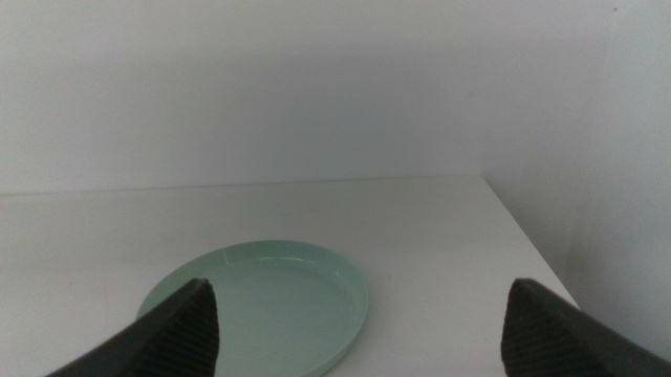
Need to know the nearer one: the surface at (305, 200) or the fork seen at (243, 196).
No fork in view, so I can't say.

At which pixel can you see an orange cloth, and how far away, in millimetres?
I can't see the orange cloth here.

Check whether the distance from the camera to the mint bowl seen at (262, 308) is below 800 millimetres.
Yes.

